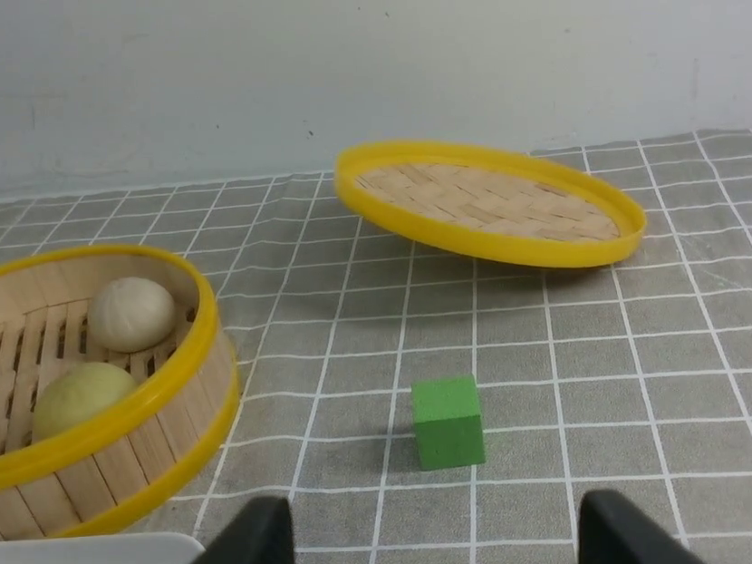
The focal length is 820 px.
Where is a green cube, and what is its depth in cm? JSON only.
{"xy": [444, 397], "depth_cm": 42.7}
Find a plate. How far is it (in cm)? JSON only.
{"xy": [493, 205], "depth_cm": 62.7}
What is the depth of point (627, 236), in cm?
56.7
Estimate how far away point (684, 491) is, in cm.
39.6
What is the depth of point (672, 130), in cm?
71.8
